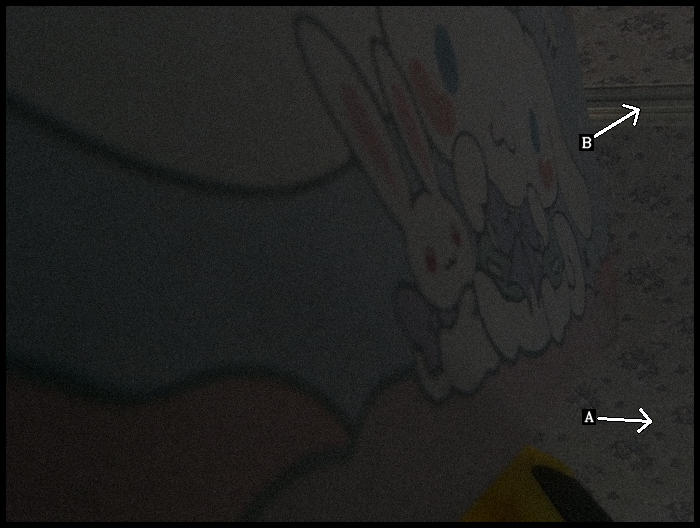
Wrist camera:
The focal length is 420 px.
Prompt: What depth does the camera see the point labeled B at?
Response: 594 millimeters

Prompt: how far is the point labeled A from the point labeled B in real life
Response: 428 millimeters

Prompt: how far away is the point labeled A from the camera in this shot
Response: 541 millimeters

